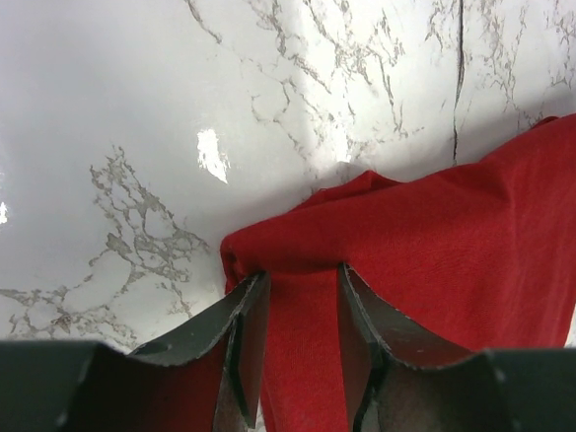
What's the camera's distance to the surface at (18,154)? Tell me briefly.
Depth: 10.7 cm.

What's the camera's distance to the surface at (373,77)? Tell me briefly.
Depth: 15.4 cm.

What's the camera's distance to the surface at (259,353)? Tell me briefly.
Depth: 11.8 cm.

What's the camera's distance to the surface at (215,54)? Tell me briefly.
Depth: 12.3 cm.

What's the camera's distance to the surface at (558,386)? Tell me briefly.
Depth: 3.0 cm.

What's the camera's distance to the surface at (385,138)? Tell me briefly.
Depth: 16.8 cm.

How far away from the viewer does the surface at (201,25) sit? Tell me briefly.
Approximately 11.8 cm.

